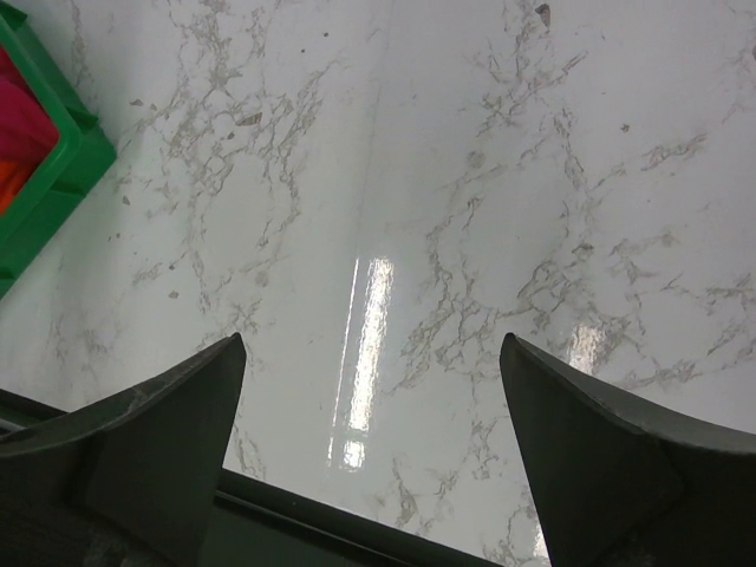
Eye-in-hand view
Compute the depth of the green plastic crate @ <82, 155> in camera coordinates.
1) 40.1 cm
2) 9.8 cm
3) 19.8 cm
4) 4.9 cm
1)
